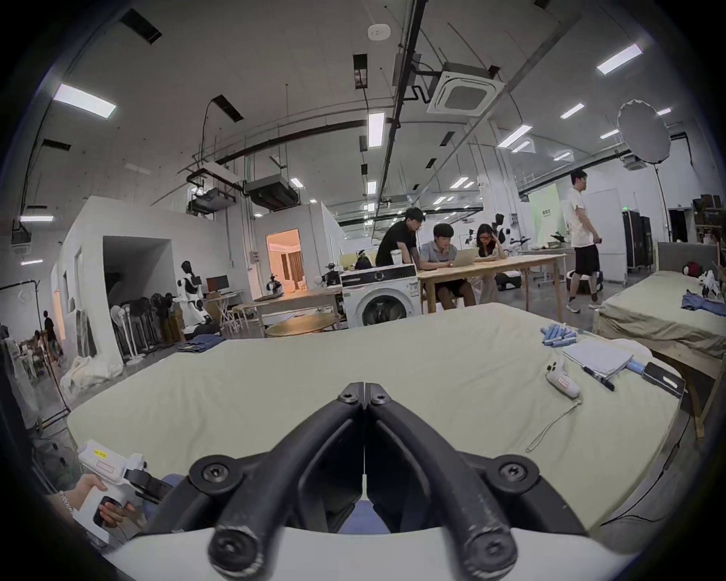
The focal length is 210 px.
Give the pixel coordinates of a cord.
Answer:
(568, 411)

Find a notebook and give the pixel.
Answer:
[596,356]

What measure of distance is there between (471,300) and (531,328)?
1545 millimetres

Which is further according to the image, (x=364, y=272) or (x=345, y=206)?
(x=345, y=206)

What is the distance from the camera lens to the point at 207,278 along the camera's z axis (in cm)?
455.8

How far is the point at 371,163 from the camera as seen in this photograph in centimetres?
822.9

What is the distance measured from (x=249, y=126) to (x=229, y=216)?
280.8cm

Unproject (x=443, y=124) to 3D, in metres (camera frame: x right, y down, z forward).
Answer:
(2.763, -5.679, 5.586)

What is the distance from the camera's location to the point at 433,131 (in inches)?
237.53

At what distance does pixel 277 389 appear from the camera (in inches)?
22.85

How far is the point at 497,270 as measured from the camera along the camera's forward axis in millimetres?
1588

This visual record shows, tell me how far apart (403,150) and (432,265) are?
7.547 meters

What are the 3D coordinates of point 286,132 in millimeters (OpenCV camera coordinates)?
(-2267, -4685, 4995)

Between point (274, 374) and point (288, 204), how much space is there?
21.578 feet

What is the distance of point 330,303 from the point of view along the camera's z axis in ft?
5.999

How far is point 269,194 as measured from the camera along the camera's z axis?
16.808 feet

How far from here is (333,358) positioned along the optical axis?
781mm

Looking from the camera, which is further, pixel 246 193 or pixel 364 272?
pixel 246 193

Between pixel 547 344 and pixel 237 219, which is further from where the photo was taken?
pixel 237 219
